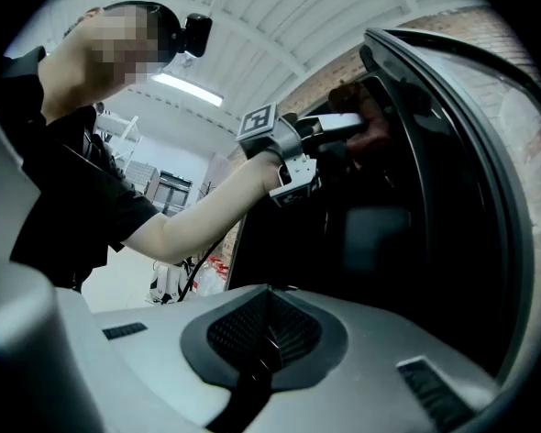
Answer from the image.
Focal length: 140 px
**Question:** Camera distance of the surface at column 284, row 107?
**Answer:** Around 1.27 meters

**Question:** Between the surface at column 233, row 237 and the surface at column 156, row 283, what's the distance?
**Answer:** Around 0.81 meters

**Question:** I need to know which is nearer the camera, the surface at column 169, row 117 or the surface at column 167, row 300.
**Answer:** The surface at column 167, row 300

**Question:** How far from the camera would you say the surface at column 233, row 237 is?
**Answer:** Around 1.33 meters

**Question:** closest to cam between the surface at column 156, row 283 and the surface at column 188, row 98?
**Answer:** The surface at column 156, row 283

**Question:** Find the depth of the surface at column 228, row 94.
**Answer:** Around 1.75 meters

